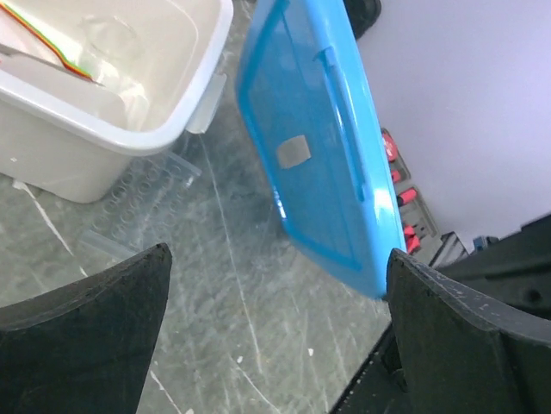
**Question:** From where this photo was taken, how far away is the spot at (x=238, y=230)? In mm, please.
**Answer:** 496

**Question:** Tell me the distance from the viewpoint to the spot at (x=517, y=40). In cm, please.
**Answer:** 59

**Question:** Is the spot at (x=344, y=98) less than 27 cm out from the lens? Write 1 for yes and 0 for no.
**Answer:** 1

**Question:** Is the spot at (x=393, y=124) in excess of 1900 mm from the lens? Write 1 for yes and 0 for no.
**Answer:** 0

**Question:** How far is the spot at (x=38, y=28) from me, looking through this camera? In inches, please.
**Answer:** 17

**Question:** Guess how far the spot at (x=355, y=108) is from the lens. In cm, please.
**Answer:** 20

